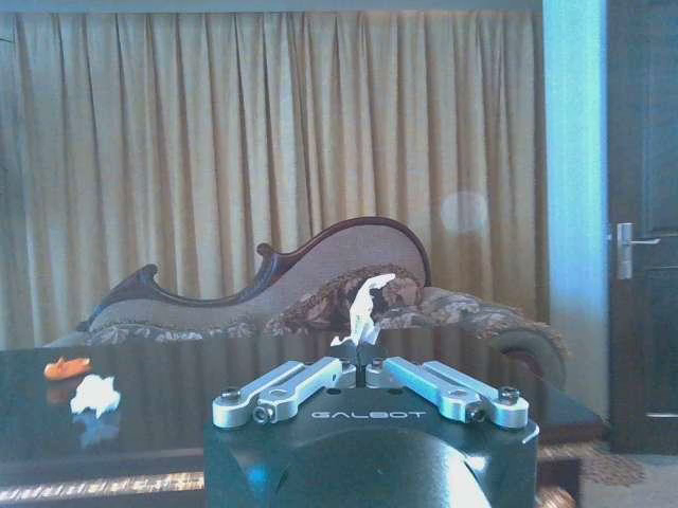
**Question:** Find the distance between the spot at (17, 384) and the camera. No need to be exact.
**Answer:** around 0.6 m

**Question:** The spot at (430, 66) — depth? No need to be exact.
**Answer:** around 2.6 m

**Question:** I want to know how far the spot at (602, 73) is from the camera. No need to be exact.
**Answer:** around 1.8 m

